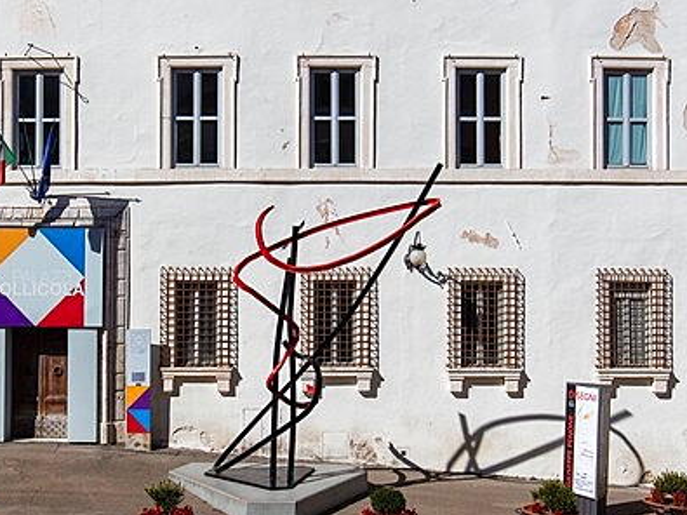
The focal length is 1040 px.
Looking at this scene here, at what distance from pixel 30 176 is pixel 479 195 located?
8.72 metres

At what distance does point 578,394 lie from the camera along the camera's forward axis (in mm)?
16524

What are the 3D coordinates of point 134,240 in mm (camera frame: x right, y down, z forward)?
(-4078, -325, 20032)

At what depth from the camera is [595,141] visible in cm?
2062

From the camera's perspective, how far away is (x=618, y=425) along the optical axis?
20876mm

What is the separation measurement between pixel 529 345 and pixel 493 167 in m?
3.50

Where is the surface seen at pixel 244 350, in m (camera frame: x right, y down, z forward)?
(-1.95, 1.79, 20.23)

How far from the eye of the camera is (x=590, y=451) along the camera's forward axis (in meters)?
16.3

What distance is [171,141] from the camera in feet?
65.9

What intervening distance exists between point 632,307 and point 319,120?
7103 mm

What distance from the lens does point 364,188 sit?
20.2 metres

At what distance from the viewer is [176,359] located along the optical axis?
20199 mm

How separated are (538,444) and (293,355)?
23.1ft

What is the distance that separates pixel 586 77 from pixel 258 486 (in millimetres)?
10308

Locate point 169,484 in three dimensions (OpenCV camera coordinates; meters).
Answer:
(-2.17, 2.80, 12.91)

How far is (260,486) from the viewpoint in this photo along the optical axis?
637 inches

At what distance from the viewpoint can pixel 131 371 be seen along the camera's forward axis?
1988 cm

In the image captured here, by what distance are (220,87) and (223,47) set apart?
2.59 ft
